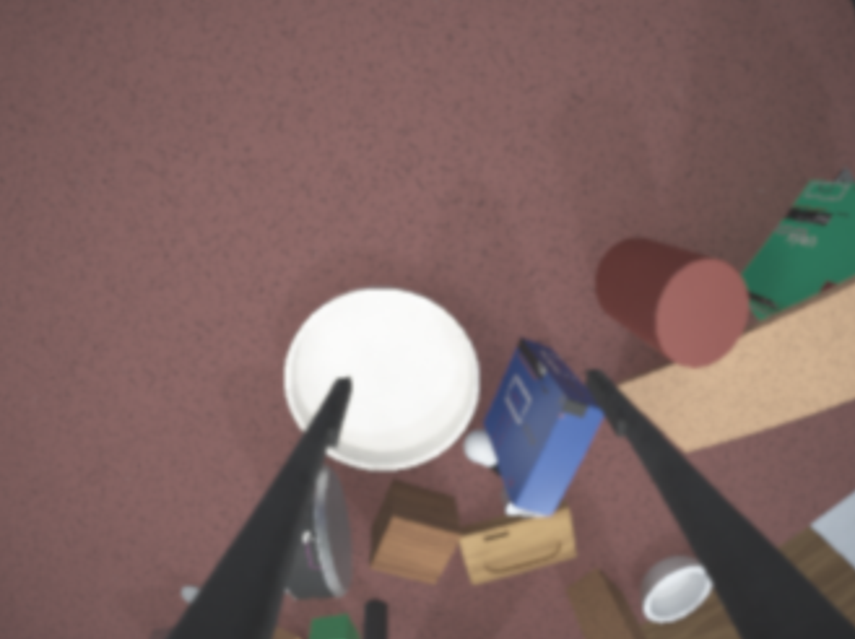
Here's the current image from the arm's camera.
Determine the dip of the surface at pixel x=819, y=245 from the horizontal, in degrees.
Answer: 90 deg
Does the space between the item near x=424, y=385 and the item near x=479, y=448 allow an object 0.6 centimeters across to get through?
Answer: yes
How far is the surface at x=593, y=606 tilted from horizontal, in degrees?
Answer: 90 deg
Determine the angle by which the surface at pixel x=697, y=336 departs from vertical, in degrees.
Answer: 90 deg
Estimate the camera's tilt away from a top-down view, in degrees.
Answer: 15 deg
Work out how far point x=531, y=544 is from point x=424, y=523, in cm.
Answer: 10.2 centimeters
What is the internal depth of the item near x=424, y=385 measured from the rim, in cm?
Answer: 1.7 centimeters
